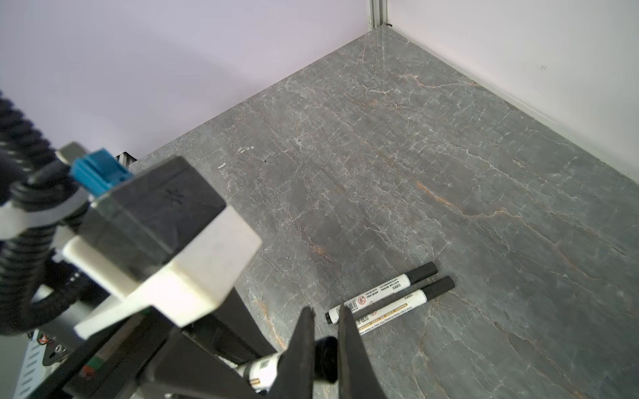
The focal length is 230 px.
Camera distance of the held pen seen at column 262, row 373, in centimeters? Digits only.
12.5
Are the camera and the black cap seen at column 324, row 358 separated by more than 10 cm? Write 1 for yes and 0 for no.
0
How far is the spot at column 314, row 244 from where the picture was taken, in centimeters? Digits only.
32.4
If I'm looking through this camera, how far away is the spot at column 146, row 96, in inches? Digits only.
19.4
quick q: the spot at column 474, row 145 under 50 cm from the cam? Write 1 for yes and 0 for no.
1
